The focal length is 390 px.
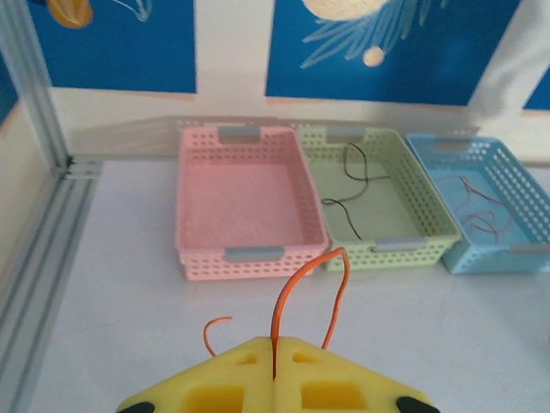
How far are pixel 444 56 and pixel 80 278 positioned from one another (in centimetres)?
72.0

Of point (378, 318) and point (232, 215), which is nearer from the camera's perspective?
point (378, 318)

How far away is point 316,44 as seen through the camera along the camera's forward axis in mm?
672

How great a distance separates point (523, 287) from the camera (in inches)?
24.98

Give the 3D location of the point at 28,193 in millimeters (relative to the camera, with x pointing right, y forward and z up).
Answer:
(-421, 653, 22)

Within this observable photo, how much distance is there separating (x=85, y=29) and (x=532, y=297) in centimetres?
83.2

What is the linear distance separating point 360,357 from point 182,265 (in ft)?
0.94

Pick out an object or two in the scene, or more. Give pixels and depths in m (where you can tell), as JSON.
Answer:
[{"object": "baskets", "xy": [250, 257], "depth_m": 0.523}, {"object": "table", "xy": [427, 334], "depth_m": 0.553}, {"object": "rails", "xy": [27, 263], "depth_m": 0.576}, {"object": "cables", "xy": [276, 318]}]

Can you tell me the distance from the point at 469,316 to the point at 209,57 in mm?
589

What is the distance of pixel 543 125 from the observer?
853 millimetres

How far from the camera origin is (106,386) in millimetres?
453

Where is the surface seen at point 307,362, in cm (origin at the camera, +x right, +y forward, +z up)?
(0.6, 7.7, -3.1)

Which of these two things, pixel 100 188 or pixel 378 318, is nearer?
pixel 378 318

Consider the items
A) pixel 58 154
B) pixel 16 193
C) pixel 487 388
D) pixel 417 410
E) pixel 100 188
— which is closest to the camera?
pixel 417 410

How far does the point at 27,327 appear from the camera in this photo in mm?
503

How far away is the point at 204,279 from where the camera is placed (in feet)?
1.86

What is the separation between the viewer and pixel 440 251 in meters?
0.61

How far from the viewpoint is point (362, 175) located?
0.79 metres
